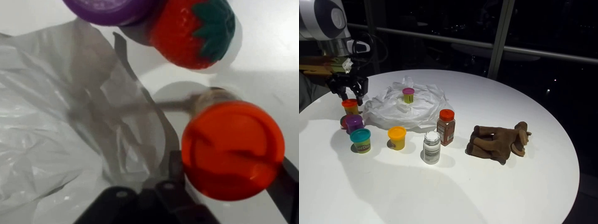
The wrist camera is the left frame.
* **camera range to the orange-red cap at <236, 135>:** 141 mm
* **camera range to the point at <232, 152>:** 142 mm
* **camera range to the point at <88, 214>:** 105 mm
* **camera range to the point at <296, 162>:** 206 mm
